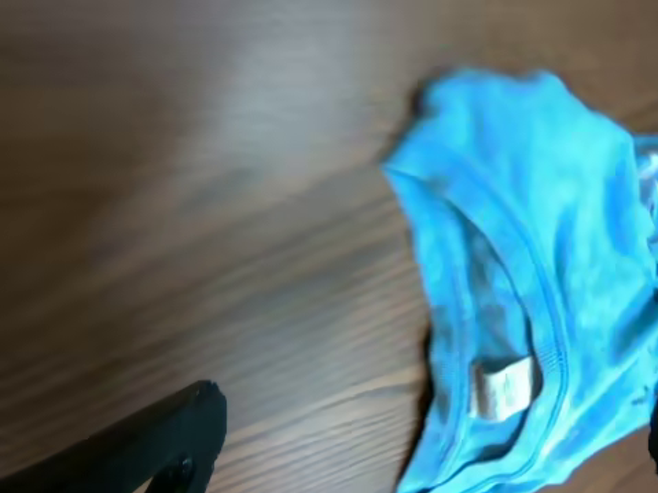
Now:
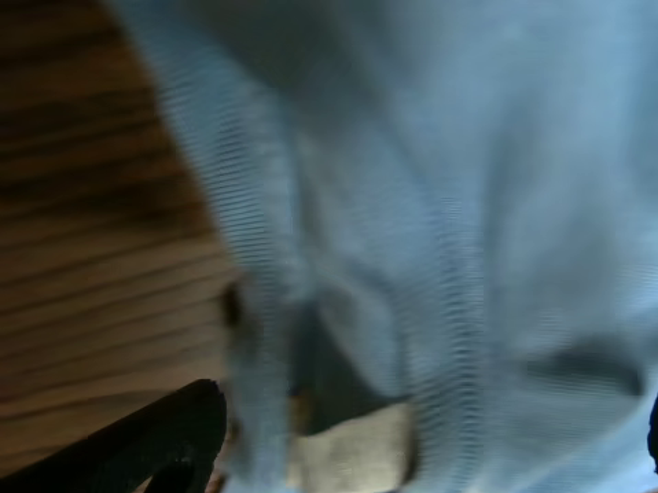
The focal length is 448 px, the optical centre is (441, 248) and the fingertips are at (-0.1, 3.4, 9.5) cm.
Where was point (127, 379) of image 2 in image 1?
[381, 379]
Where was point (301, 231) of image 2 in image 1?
[471, 282]
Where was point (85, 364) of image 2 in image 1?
[368, 370]
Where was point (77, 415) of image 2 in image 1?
[358, 402]
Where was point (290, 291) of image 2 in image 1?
[466, 313]
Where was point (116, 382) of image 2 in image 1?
[377, 381]
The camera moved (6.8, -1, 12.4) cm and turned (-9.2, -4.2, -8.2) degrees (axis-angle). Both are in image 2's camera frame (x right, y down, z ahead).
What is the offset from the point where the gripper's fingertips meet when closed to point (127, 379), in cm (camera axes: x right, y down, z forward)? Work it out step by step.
In image 1: (381, 379)
Lens distortion: small
With the camera's turn undone = (381, 379) rotated by (9.2, 4.2, 8.2) degrees = (403, 296)
Parallax in x = 403 - 127 = 276 px
Pixels from centre = 403 - 441 = -38 px
Depth = (focal length × move right - pixels from centre × move ahead) / parallax = (448 × 6.8 - (-38) × 12.4) / 276 = (3046.4 - (-471.2)) / 276 = 3517.6 / 276 = 12.7 cm
Right of the camera = (x - centre x) × depth / focal length = (127 - 441) × 12.7 / 448 = -8.9 cm
Down from the camera = (y - centre y) × depth / focal length = (379 - 248) × 12.7 / 448 = 3.7 cm
From the fingertips = (right, down, depth) - fingertips = (-8.9, 3.7, 12.7) - (-0.1, 3.4, 9.5) = (-8.8, 0.3, 3.2) cm
If I closed now, would that point be between the fingertips? no
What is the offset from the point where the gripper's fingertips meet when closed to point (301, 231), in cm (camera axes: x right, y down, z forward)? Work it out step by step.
In image 1: (471, 282)
Lens distortion: small
With the camera's turn undone = (471, 282) rotated by (9.2, 4.2, 8.2) degrees = (504, 216)
Parallax in x = 504 - 301 = 203 px
Pixels from centre = 504 - 441 = 63 px
Depth = (focal length × move right - pixels from centre × move ahead) / parallax = (448 × 6.8 - 63 × 12.4) / 203 = (3046.4 - 781.2) / 203 = 2265.2 / 203 = 11.2 cm
Right of the camera = (x - centre x) × depth / focal length = (301 - 441) × 11.2 / 448 = -3.5 cm
Down from the camera = (y - centre y) × depth / focal length = (231 - 248) × 11.2 / 448 = -0.4 cm
From the fingertips = (right, down, depth) - fingertips = (-3.5, -0.4, 11.2) - (-0.1, 3.4, 9.5) = (-3.4, -3.8, 1.7) cm
If I closed now, would that point be between the fingertips? no
